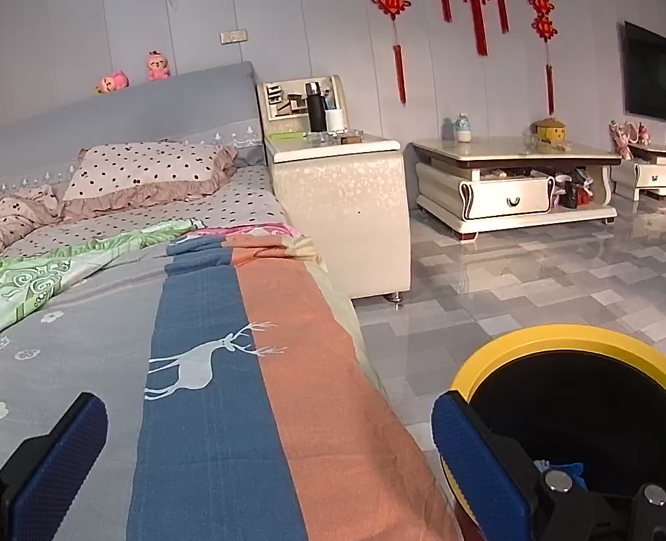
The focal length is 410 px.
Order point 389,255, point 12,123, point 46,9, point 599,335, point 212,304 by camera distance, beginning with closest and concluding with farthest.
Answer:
point 599,335, point 212,304, point 389,255, point 46,9, point 12,123

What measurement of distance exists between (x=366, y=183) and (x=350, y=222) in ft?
0.478

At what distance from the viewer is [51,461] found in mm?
67

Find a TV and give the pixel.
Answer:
[658,76]

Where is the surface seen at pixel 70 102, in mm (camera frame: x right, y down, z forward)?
(-1595, -1083, 1983)

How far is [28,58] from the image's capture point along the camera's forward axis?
179.0 cm

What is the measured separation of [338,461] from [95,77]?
2.587m

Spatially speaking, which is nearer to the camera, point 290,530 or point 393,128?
point 290,530

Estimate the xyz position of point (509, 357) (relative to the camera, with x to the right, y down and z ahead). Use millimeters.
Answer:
(179, 84, 371)

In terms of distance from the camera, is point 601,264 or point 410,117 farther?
point 410,117

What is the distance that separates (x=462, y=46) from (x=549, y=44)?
80.6cm

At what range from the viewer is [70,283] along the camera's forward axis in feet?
2.324

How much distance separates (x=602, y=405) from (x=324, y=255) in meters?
1.139

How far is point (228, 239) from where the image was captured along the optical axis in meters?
0.777

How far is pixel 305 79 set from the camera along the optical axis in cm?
210.6

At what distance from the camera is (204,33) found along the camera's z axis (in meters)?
2.024

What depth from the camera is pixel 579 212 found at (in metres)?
2.180

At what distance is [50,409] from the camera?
0.368 m

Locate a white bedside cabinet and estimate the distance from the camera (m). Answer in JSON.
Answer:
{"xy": [335, 201], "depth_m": 1.370}
